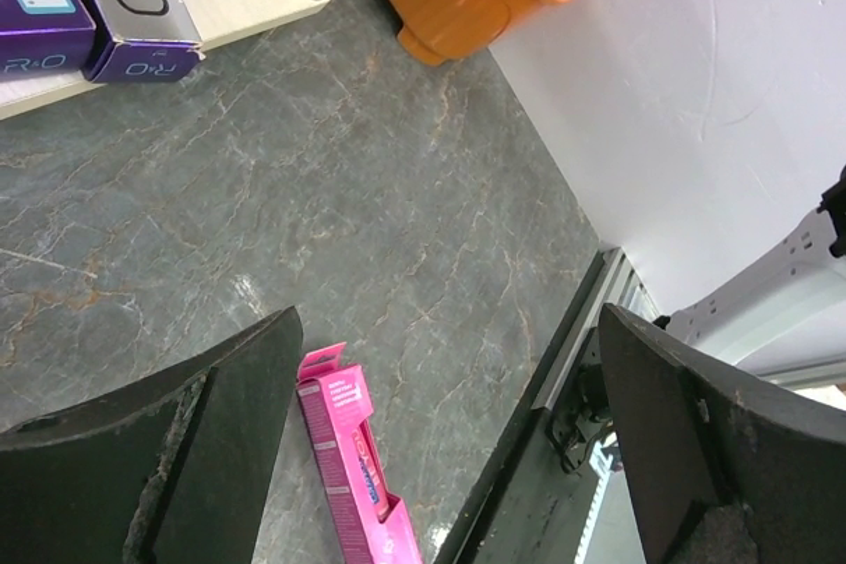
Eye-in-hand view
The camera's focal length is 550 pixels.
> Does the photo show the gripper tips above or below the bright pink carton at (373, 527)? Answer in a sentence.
In the photo, the gripper tips are above the bright pink carton at (373, 527).
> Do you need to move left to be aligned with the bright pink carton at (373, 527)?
yep
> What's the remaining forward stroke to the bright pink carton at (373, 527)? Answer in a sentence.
Counting only the direction the gripper points, the bright pink carton at (373, 527) is ahead of the jaw tips by 5 mm.
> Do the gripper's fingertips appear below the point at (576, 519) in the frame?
Nope.
